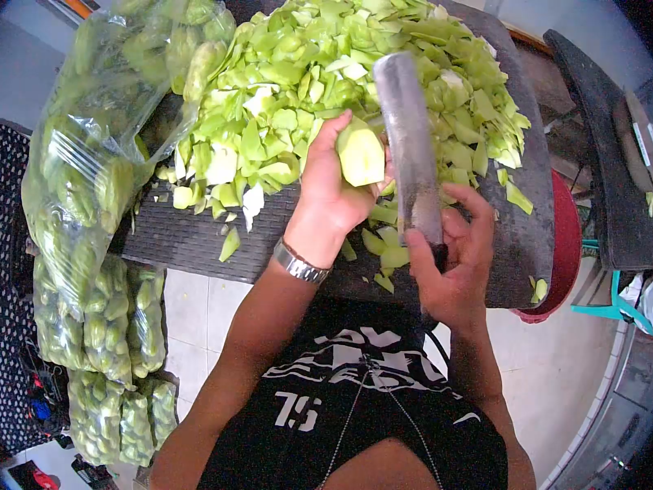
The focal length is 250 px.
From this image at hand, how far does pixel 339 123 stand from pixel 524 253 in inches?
14.40

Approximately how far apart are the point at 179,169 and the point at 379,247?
1.168ft

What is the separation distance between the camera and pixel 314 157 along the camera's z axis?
25.4cm

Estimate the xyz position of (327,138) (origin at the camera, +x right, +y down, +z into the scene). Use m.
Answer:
(0.003, -0.114, 0.254)

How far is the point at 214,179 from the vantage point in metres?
0.37

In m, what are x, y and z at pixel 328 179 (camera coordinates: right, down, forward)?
(0.003, -0.066, 0.249)

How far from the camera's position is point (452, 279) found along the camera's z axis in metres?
0.21

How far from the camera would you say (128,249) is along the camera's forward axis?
1.248 ft

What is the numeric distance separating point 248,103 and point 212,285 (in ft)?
3.23

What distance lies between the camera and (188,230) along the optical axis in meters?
0.38

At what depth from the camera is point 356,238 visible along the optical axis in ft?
1.18

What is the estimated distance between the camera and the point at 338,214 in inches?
10.04

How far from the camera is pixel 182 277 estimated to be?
1093mm

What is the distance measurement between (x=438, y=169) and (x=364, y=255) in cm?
17.4

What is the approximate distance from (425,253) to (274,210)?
237 millimetres

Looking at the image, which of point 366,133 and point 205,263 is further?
point 205,263

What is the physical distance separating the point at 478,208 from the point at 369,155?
121mm

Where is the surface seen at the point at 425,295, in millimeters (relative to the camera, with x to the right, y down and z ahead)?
(92, 46, 218)

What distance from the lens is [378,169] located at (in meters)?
0.25
